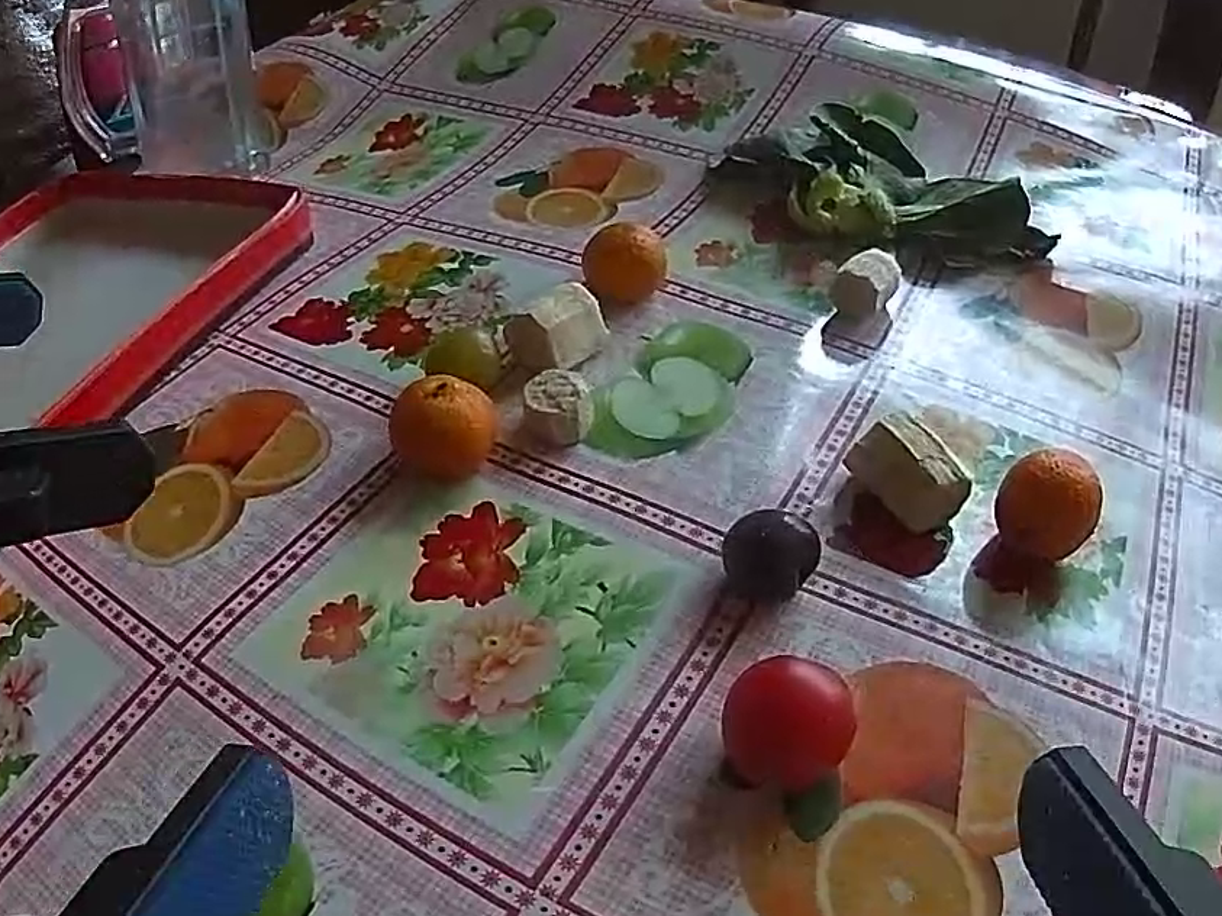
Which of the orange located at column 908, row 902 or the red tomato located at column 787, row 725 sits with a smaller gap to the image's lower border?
The orange
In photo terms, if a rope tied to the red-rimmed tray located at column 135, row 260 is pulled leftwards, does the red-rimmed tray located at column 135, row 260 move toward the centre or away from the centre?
Away from the centre
